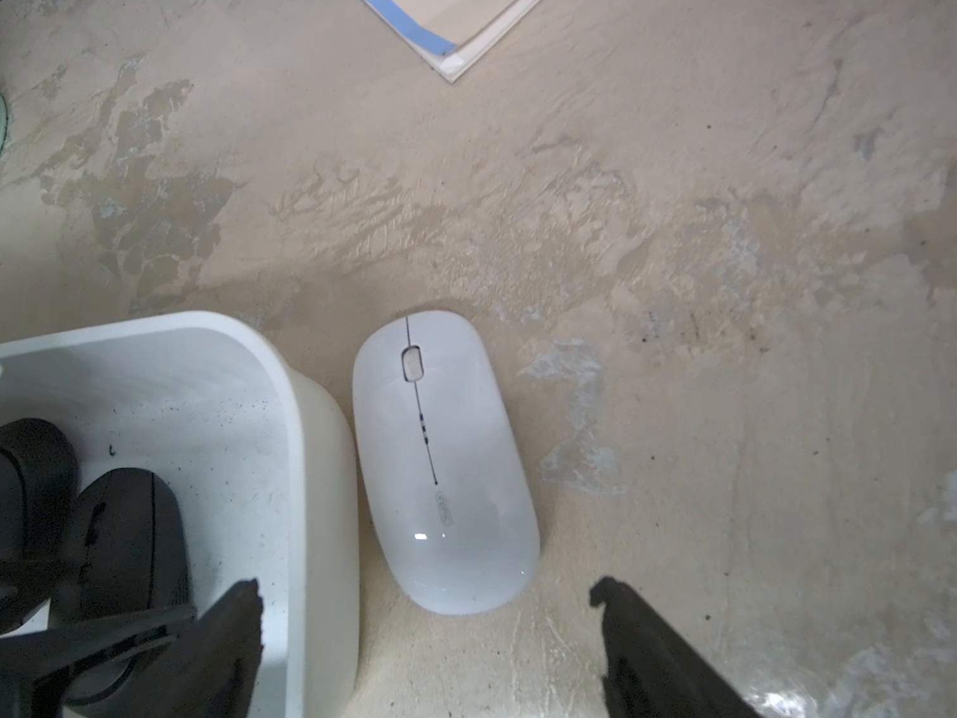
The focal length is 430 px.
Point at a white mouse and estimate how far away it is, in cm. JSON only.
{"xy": [452, 508], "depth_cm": 14.8}
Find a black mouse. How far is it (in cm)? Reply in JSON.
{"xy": [18, 469], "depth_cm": 21.0}
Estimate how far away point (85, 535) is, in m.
0.20
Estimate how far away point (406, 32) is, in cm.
23.1
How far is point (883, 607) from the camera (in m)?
0.14
